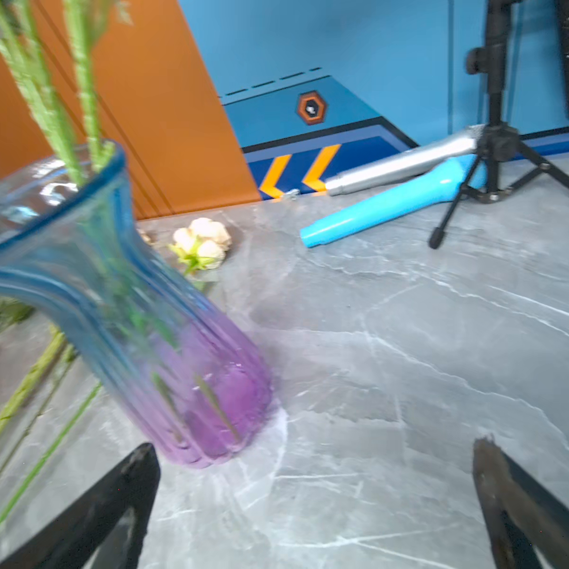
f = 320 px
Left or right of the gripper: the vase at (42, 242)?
Easy: left.

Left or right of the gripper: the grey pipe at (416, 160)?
Easy: right.

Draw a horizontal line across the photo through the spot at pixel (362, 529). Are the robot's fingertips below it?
No.

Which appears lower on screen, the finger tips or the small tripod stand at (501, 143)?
In the image, the finger tips appear lower than the small tripod stand at (501, 143).

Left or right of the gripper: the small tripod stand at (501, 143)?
Easy: right.

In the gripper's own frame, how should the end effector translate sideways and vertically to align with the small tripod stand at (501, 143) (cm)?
Go 18.7 cm right and 5.7 cm up.

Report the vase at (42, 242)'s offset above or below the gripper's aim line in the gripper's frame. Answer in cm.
It's 4.2 cm up.

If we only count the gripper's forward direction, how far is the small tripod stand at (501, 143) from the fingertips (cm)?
About 28.9 cm along the axis.

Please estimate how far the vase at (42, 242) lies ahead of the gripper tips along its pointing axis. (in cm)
Around 5.8 cm forward.

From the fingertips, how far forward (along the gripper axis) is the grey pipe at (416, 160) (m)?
Still 0.412 m.

